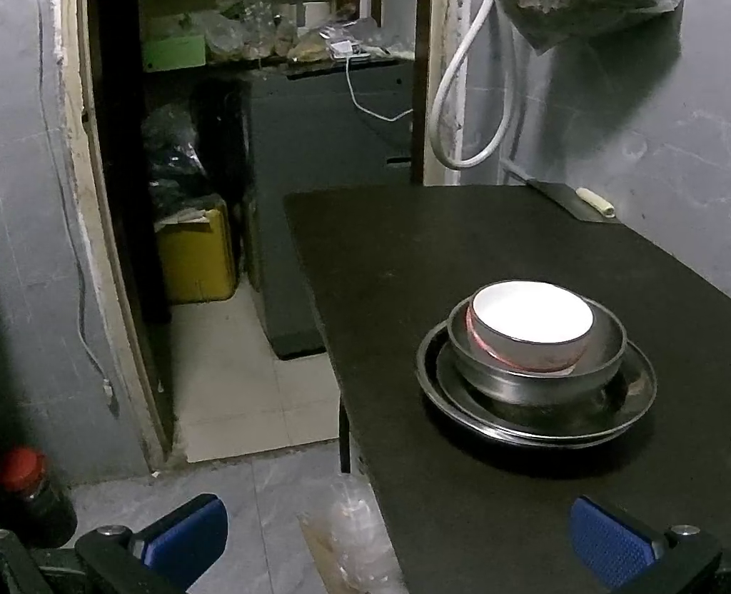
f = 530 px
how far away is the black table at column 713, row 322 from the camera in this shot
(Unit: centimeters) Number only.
48.4
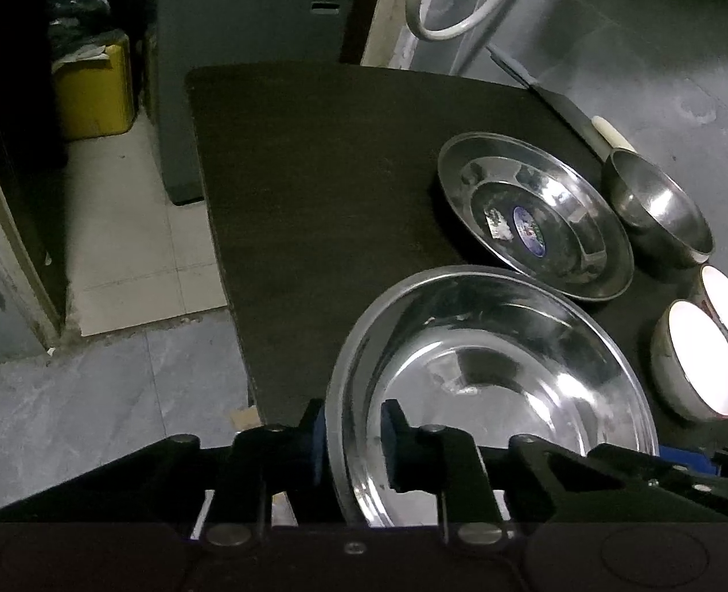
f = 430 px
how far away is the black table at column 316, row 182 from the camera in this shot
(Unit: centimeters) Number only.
25.8
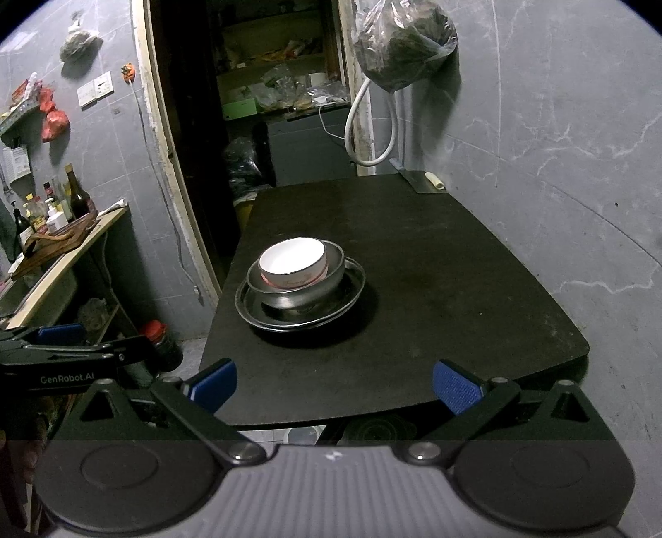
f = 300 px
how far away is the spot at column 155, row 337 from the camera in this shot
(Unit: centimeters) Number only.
119.2
